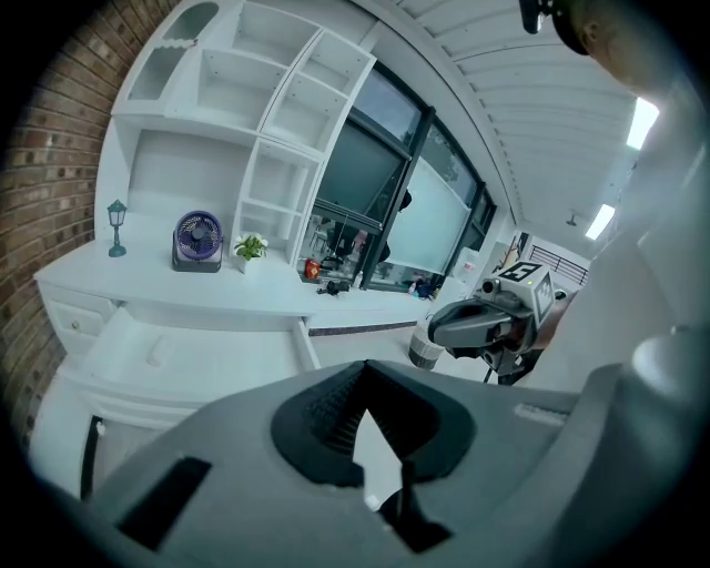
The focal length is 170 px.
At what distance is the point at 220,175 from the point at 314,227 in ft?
2.737

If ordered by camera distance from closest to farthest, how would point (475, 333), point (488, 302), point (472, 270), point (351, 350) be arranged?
1. point (475, 333)
2. point (488, 302)
3. point (351, 350)
4. point (472, 270)

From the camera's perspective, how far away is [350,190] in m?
1.373

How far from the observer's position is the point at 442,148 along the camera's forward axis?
160.0cm

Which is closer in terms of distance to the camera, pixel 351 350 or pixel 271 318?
pixel 271 318

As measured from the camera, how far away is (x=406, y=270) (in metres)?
2.293

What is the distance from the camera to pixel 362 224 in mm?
1530

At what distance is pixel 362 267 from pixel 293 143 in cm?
141.2

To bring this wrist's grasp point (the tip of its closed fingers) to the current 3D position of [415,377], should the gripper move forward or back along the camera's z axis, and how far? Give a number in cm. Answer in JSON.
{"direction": "back", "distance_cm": 3.2}

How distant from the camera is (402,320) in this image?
2.104 metres

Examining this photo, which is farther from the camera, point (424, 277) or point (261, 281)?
point (424, 277)

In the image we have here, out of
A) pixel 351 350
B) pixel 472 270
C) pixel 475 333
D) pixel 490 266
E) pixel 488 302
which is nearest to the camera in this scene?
pixel 475 333

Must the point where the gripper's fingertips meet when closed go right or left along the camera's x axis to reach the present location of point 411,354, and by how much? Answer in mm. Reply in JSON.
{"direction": "right", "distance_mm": 538}

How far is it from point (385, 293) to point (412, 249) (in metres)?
0.683

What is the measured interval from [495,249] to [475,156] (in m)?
1.885

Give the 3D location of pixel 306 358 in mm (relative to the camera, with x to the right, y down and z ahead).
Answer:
(-143, 211, 423)

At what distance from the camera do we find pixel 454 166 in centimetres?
182.8

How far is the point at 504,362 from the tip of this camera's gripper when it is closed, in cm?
21.1

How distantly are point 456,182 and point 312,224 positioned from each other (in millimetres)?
2102

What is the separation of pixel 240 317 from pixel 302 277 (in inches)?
42.63

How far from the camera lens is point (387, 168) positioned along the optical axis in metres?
1.433

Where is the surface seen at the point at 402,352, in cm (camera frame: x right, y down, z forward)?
(47.4, 77.7, 173.2)

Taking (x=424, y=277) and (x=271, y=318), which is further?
(x=424, y=277)

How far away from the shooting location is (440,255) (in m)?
2.567

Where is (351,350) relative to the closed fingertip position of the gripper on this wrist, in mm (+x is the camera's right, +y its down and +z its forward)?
(-83, 589, 1395)

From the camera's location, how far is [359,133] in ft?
3.752

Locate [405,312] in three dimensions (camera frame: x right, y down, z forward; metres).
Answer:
(0.588, 0.386, 2.059)
